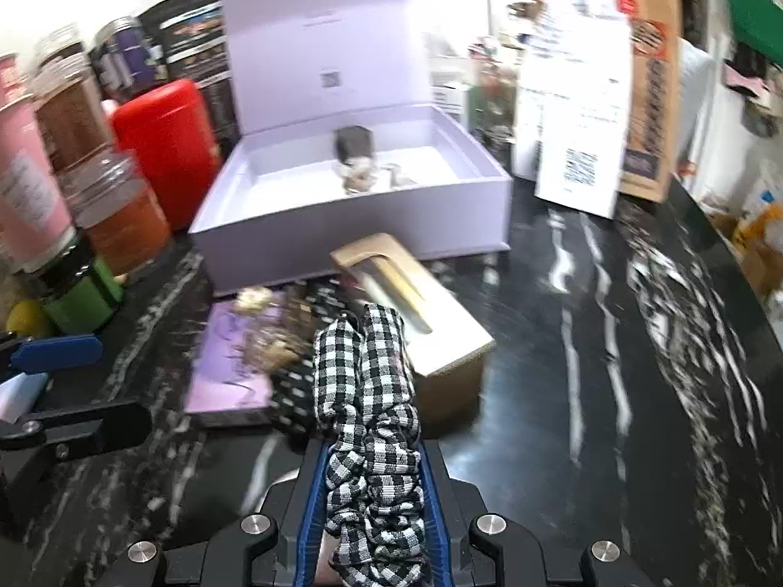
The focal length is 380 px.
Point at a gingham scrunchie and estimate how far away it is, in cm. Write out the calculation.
Position in the image: (366, 411)
Edge pixels: (330, 454), (414, 447)
Apparent size = sqrt((414 - 330)^2 + (454 - 447)^2) = 84 px
True size ≈ 2.4 cm
Distance from the camera = focal length * true size / apparent size = 380 * 2.4 / 84 = 10.9 cm
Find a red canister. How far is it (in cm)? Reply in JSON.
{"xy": [165, 125], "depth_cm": 27.2}
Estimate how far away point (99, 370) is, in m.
0.24
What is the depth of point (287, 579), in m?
0.07
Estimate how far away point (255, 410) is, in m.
0.19
